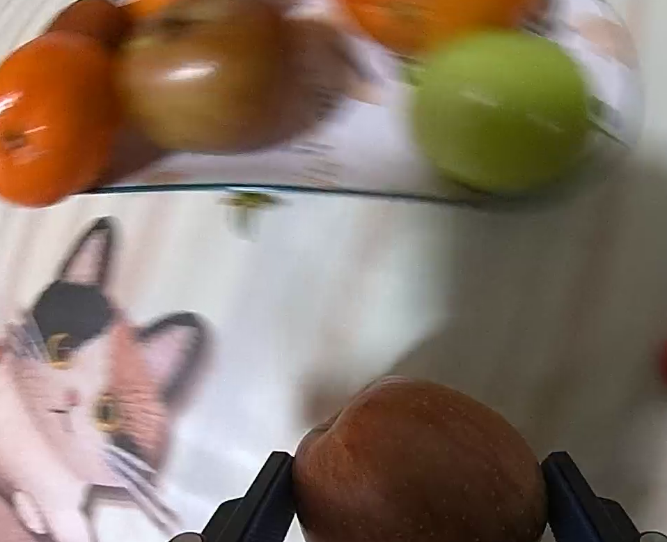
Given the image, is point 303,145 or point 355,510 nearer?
point 355,510

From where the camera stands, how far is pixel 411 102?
0.12 meters

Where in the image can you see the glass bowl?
(289, 190)

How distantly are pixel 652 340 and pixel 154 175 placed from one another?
221mm

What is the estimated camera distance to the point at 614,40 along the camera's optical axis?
16.8 centimetres

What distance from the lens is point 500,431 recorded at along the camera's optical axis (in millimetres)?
89

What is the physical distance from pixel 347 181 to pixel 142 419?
0.418 ft

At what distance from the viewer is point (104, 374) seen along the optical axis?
16.7cm

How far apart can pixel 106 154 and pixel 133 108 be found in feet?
0.06

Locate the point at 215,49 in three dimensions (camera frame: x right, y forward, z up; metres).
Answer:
(-0.038, 0.115, 0.068)

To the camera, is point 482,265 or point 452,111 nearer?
point 452,111

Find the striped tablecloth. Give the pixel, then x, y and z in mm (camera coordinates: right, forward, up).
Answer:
(289, 304), at (-17, 162, -12)

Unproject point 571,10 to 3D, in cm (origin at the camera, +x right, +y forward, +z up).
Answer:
(11.6, 17.4, 14.9)

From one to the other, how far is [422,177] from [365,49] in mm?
69

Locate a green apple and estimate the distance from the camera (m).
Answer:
(498,109), 0.104 m

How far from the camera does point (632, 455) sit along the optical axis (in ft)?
0.44

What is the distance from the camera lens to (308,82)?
170mm

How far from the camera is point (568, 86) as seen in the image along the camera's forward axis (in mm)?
106

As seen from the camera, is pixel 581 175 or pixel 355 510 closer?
pixel 355 510

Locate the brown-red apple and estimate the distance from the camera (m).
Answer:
[418, 502], 0.078 m

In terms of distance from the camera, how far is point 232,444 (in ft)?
0.51
